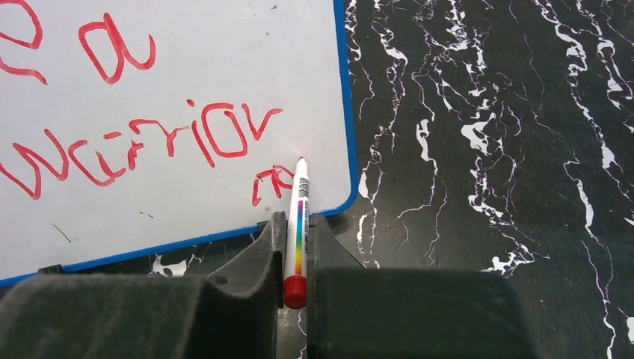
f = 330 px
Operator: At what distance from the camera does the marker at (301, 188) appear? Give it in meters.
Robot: Maybe 0.183 m.
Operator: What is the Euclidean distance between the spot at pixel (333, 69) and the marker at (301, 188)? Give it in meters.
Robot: Approximately 0.082 m.
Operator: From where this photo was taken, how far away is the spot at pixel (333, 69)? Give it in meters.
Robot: It's roughly 0.209 m from the lens.
